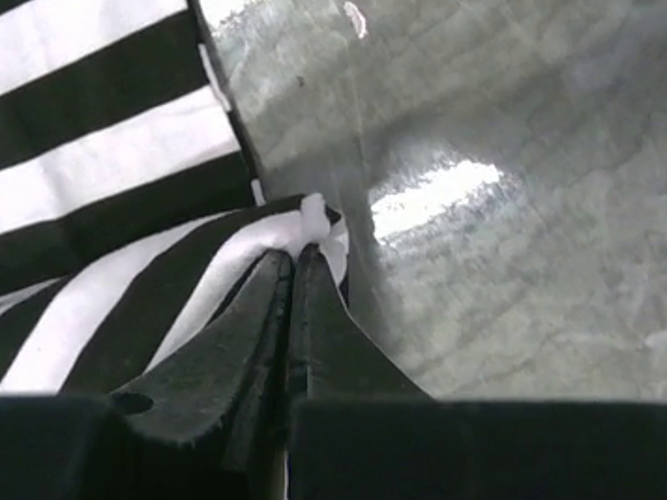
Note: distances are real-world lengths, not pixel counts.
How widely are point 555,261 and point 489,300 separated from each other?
0.020 m

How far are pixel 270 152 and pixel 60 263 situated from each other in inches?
3.32

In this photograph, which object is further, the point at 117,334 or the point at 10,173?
the point at 10,173

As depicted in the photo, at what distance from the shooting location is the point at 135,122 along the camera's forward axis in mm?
196

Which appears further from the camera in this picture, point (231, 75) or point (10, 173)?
point (10, 173)

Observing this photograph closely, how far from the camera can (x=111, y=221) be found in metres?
0.215

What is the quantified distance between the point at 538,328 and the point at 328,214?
2.47 inches

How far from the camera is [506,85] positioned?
0.163m

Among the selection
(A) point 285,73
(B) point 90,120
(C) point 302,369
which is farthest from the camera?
(B) point 90,120

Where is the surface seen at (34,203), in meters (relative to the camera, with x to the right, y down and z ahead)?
(-0.091, -0.014, 0.220)

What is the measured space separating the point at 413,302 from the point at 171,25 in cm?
9.5

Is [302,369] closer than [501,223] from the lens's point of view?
Yes

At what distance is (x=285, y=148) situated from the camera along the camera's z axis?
7.37 inches

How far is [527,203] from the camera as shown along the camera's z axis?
0.176 m

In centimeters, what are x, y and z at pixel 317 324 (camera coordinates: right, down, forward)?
(-0.2, 1.0, 10.3)

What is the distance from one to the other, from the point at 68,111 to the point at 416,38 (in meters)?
0.100

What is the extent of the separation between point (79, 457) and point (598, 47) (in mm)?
147

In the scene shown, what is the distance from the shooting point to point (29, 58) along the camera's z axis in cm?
19.5

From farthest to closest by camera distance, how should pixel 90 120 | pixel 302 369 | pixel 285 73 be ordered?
pixel 90 120 > pixel 285 73 > pixel 302 369

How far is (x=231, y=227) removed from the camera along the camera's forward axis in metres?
0.167

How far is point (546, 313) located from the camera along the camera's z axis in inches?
7.43

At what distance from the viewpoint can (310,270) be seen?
0.430 ft

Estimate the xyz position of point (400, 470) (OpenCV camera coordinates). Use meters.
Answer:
(0.003, 0.009, 0.033)
